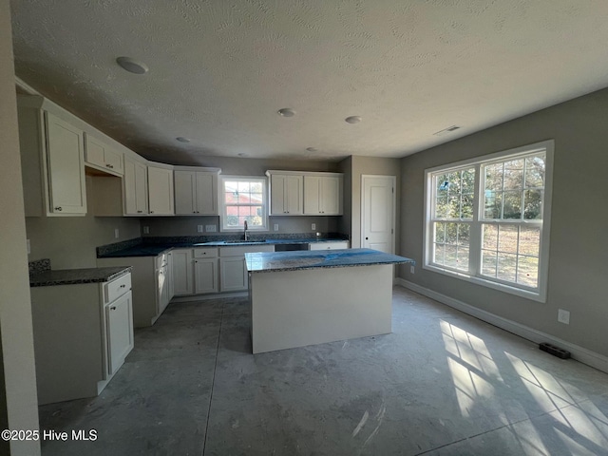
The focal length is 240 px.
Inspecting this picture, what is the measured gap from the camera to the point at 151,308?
10.0 feet

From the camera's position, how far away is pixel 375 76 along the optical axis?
1861 millimetres

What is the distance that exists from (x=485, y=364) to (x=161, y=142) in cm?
467

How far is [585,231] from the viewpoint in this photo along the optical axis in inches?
86.8

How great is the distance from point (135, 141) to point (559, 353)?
219 inches

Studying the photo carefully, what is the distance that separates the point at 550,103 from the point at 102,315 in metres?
4.36

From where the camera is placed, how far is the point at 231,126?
9.57 feet

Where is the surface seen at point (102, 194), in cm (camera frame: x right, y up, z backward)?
(-241, 40, -290)

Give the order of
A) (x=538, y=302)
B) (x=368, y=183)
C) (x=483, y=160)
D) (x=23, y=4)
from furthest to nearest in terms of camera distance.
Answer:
(x=368, y=183), (x=483, y=160), (x=538, y=302), (x=23, y=4)

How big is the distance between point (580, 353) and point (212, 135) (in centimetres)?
457

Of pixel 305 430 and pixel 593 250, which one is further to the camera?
pixel 593 250

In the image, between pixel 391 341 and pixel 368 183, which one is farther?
pixel 368 183

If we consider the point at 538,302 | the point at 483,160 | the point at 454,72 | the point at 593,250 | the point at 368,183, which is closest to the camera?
the point at 454,72

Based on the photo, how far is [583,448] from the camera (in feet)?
4.59

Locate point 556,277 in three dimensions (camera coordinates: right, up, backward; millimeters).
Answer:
(2518, -498, -2420)

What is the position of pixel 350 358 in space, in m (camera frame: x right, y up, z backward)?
(0.44, -1.25, -2.32)

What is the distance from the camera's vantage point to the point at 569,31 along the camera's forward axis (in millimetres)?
1413

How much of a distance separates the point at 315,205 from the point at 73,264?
136 inches

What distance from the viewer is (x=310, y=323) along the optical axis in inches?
101

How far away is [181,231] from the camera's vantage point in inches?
170

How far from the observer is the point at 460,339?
104 inches

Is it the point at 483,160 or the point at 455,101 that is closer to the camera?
the point at 455,101

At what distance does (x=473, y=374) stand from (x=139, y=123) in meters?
4.22
